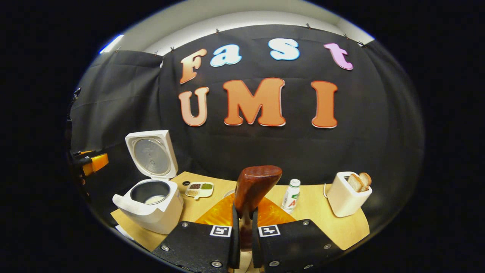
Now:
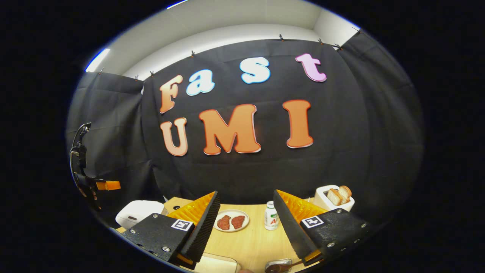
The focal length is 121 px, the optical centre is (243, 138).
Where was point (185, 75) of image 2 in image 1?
[209, 49]
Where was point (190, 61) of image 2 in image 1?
[215, 37]
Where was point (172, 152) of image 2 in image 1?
[188, 122]
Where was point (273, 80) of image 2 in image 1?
[302, 60]
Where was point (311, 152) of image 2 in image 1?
[334, 135]
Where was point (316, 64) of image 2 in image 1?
[344, 54]
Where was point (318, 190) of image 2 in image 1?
[338, 174]
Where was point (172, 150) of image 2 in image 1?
[189, 120]
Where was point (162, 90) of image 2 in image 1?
[183, 62]
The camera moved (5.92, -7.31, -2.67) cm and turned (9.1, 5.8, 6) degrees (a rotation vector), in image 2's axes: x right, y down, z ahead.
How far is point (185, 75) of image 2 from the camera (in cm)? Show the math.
Match in image 1: (209, 49)
Lens distortion: too large to triangulate
Estimated depth ≈ 75.0 cm
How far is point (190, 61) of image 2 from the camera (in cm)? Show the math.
Match in image 1: (215, 37)
Lens distortion: too large to triangulate
Estimated depth ≈ 74.4 cm
